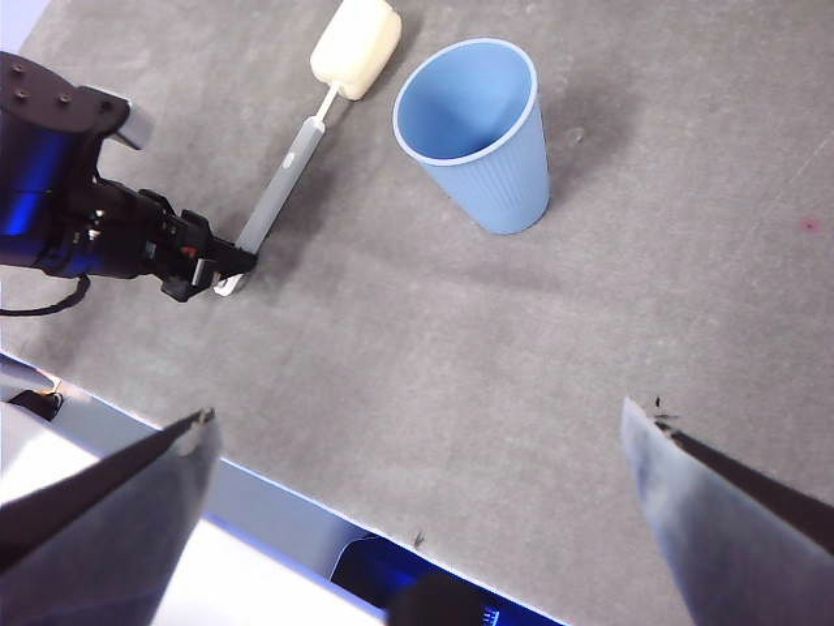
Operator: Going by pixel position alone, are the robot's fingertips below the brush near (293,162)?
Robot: Yes.
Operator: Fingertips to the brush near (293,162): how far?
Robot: 40 centimeters.
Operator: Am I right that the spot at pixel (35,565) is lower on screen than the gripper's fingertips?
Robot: Yes.
